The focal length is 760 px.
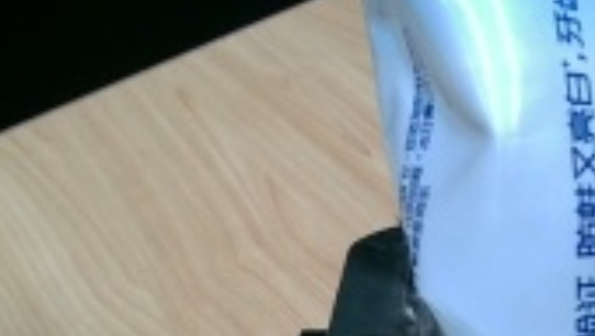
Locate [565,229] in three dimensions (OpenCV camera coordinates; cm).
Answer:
(2.9, 0.6, 7.9)

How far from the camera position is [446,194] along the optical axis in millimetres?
86

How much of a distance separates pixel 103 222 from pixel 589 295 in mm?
400

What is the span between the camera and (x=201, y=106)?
1.708 feet

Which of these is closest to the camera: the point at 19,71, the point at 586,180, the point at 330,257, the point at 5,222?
the point at 586,180

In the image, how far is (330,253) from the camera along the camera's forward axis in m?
0.41

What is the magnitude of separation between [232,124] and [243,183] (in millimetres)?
57

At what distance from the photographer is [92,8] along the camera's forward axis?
677 millimetres

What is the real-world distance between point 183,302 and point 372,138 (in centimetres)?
15.3

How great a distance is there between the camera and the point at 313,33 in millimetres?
568

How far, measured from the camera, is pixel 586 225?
7.9cm

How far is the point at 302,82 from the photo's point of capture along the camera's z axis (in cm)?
52.4

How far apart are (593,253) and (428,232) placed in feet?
0.06

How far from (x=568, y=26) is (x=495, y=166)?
17 millimetres

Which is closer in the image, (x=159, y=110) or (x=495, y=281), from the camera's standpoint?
(x=495, y=281)

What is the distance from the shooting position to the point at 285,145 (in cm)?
47.9

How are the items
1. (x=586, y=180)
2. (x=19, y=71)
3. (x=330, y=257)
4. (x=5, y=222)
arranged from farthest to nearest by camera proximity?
(x=19, y=71)
(x=5, y=222)
(x=330, y=257)
(x=586, y=180)

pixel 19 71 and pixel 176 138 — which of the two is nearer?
pixel 176 138

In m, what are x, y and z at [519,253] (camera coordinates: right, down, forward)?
(0.024, 0.009, 0.080)

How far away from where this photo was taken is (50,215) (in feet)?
1.52

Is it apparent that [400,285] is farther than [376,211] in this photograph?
No

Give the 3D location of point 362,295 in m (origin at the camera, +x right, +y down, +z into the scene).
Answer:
(0.008, 0.015, 0.090)
